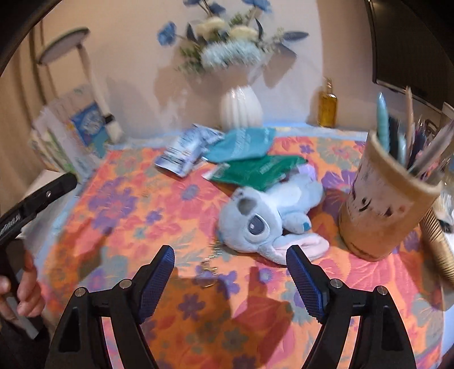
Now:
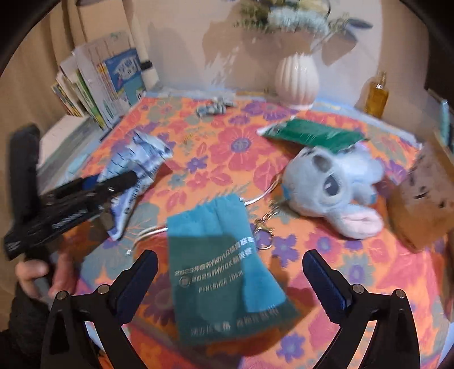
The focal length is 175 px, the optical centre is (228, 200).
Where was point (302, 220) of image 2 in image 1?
[242, 256]
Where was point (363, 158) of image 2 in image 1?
[298, 185]
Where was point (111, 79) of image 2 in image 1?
[80, 135]
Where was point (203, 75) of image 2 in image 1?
[160, 121]
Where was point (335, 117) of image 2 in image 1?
[282, 141]
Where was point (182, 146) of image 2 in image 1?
[143, 199]
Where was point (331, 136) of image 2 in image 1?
[266, 170]
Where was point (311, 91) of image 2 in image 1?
[253, 121]
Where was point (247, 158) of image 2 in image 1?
[194, 205]
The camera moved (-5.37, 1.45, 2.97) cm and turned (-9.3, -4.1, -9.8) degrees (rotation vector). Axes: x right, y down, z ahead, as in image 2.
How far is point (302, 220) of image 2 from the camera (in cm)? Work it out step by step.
Same point in image 1: (242, 256)
Lens distortion: too large to triangulate
Depth ~ 16.6 cm
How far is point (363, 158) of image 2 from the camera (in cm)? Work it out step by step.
Same point in image 1: (298, 185)
Lens distortion: too large to triangulate
Depth ~ 14.9 cm
